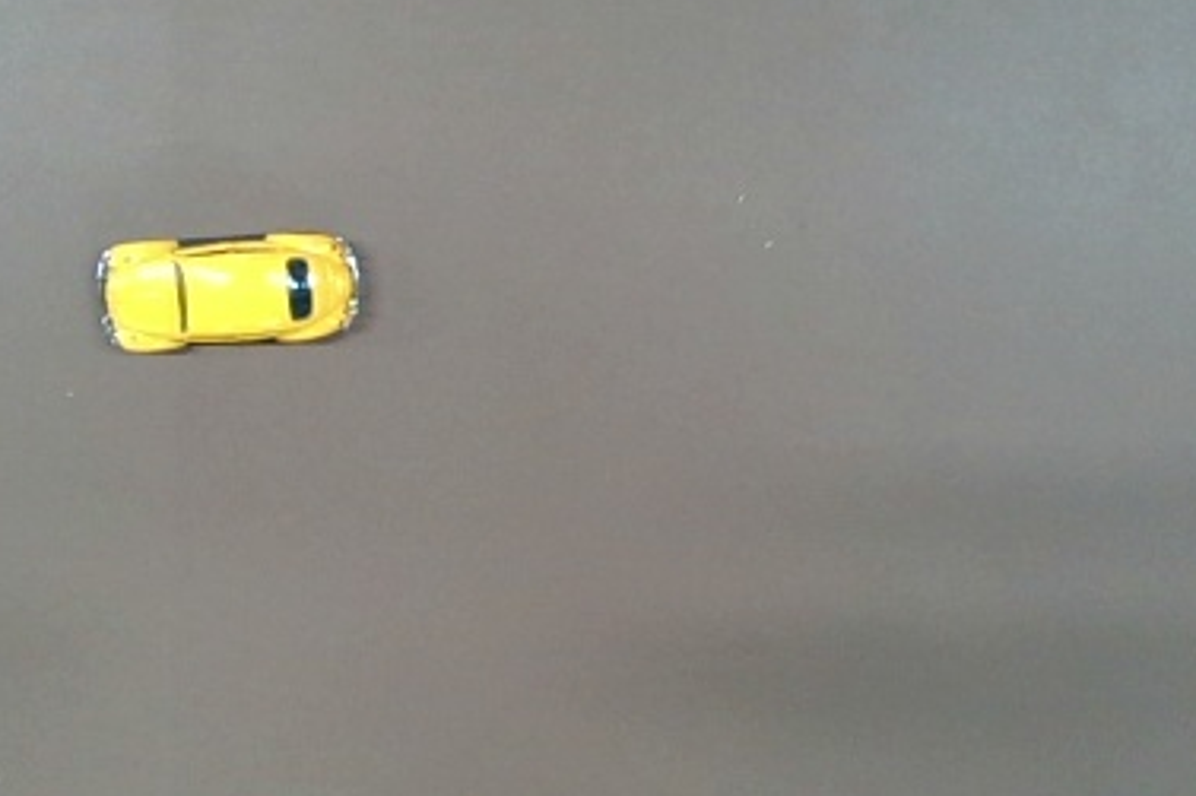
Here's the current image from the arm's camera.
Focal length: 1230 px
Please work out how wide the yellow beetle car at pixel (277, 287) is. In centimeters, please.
Just about 4.3 cm.
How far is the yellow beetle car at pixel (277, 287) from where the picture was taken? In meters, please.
Close to 0.510 m.
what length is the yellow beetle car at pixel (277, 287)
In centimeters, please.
Probably 10.9 cm.
